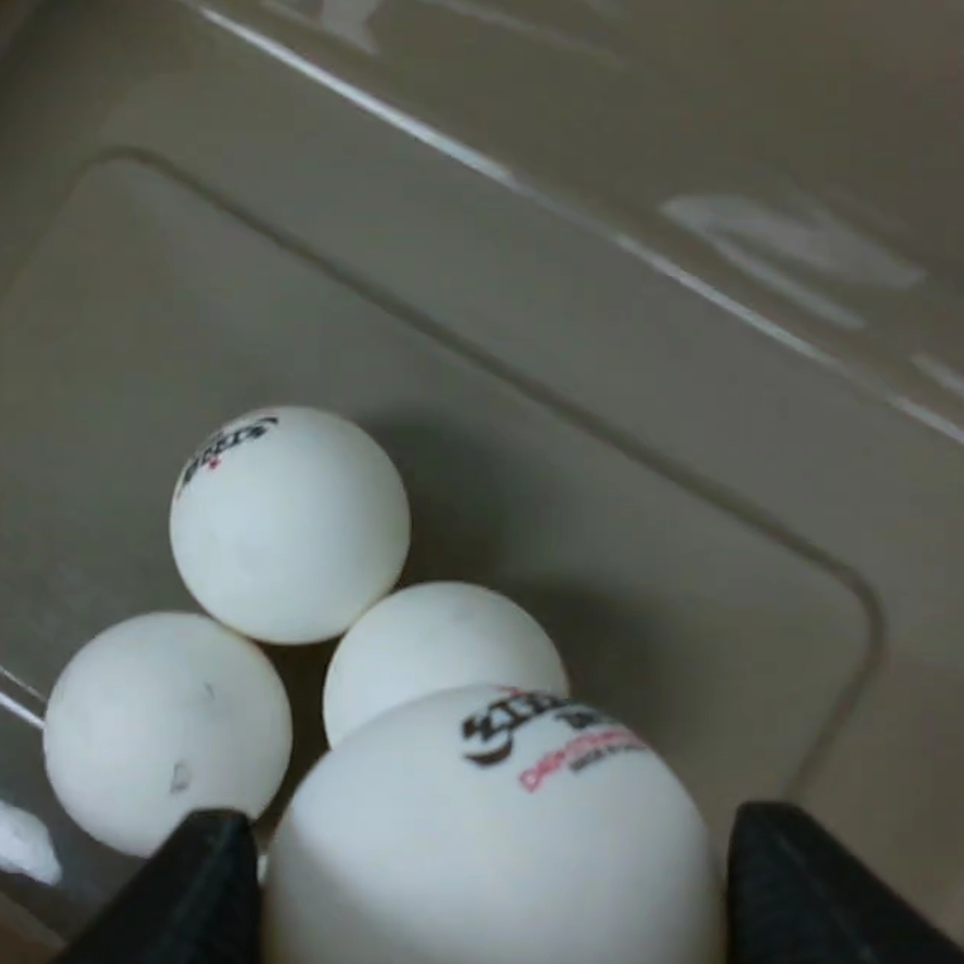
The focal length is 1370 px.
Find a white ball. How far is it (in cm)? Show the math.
Location: (290, 501)
Endpoints: (202, 604), (374, 444)
Size in the image = √((374 - 202)² + (604 - 444)²) = 235 px
Physical size ≈ 3.7 cm
Distance from the camera = focal length × physical size / size in the image = 1370 × 3.7 / 235 = 21.6 cm
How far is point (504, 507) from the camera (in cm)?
24.9
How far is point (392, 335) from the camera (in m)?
0.257
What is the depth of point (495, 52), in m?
0.238
